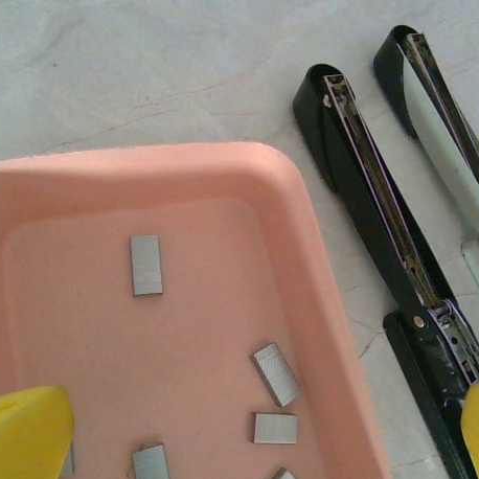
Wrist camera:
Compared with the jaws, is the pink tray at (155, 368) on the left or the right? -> Hmm, left.
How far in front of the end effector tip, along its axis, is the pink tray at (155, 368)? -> 6.9cm.
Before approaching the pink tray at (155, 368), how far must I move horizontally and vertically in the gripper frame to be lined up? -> Shift 4.7cm left and 5.0cm down.
